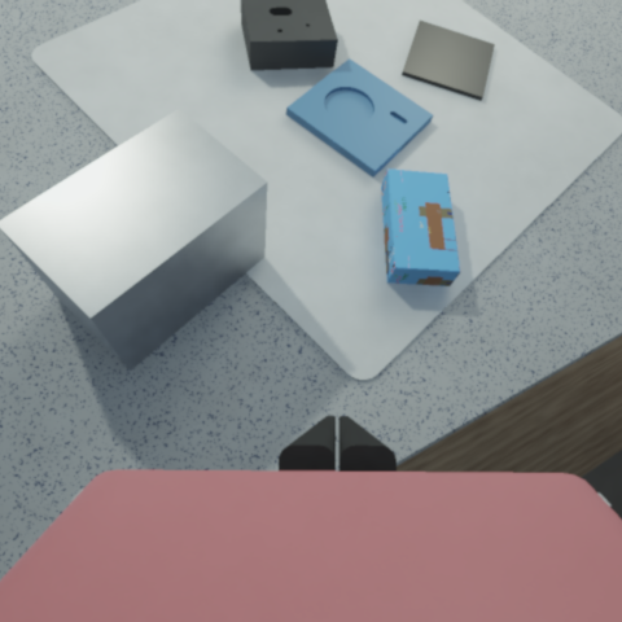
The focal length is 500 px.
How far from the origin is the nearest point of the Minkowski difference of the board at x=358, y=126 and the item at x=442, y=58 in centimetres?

2.9cm

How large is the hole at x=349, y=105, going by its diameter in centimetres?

4.6cm

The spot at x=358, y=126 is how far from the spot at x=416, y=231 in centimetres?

12.5cm

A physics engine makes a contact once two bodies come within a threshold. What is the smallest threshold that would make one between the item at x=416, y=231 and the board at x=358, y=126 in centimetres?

1.1cm

